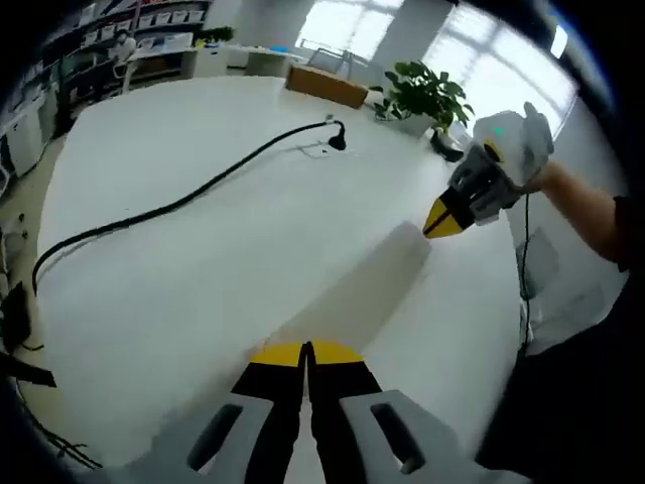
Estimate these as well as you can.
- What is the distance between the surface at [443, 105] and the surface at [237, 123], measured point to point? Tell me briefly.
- Somewhere around 845 millimetres.
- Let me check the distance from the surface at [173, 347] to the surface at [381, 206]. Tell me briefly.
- It's about 323 millimetres.
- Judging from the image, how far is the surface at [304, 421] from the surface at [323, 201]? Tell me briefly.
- Estimated: 251 millimetres.
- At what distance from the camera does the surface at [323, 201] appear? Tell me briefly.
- The surface at [323, 201] sits about 280 millimetres away.
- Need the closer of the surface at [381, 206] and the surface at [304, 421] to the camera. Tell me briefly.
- That would be the surface at [304, 421].
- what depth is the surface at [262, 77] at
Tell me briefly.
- Looks like 646 millimetres.
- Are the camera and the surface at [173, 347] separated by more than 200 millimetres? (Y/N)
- N
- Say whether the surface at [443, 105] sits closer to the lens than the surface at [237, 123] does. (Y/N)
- N
